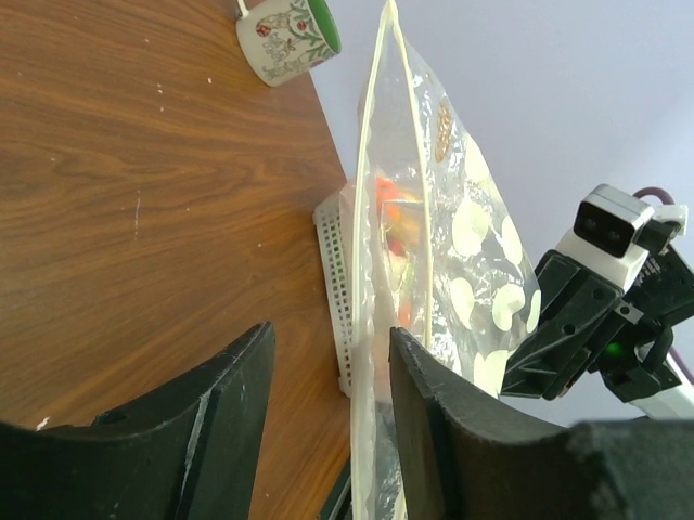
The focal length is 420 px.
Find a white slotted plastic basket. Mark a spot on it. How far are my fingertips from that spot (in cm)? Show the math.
Where the fingertips would meet: pixel (330, 333), depth: about 14.8 cm
White slotted plastic basket: pixel (326, 216), depth: about 60.3 cm
Ahead = object depth - fingertip depth = 60.3 - 14.8 = 45.5 cm
Right of the fingertips: about -3.0 cm
Down from the fingertips: about -9.2 cm
Distance = sqrt(ahead^2 + right^2 + down^2) = sqrt(45.5^2 + (-3.0)^2 + (-9.2)^2) = 46.5 cm
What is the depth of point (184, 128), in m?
0.413
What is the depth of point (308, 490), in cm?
43.3
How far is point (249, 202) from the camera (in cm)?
48.3
